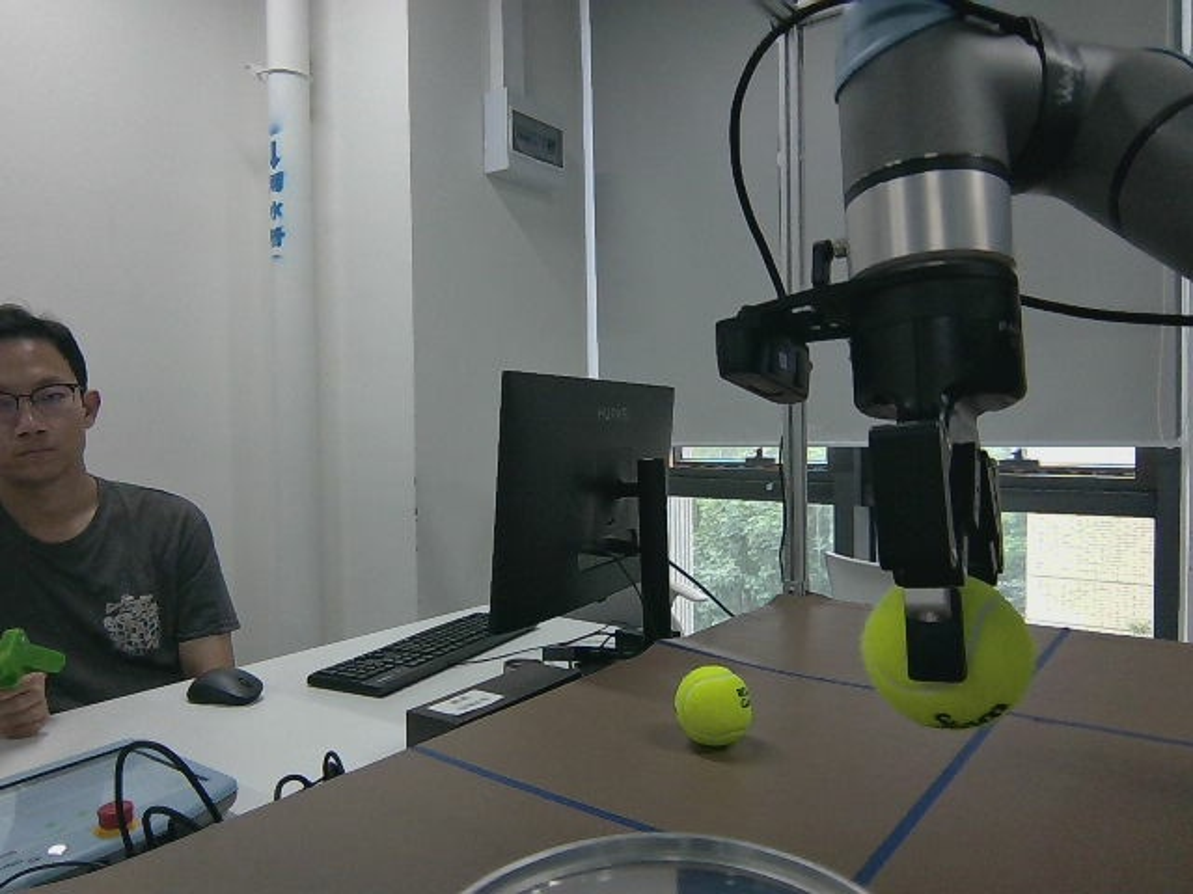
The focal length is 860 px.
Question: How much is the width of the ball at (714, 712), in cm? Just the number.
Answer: 6.4

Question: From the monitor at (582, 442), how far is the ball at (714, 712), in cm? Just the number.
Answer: 51.9

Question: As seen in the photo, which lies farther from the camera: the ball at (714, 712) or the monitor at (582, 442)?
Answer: monitor

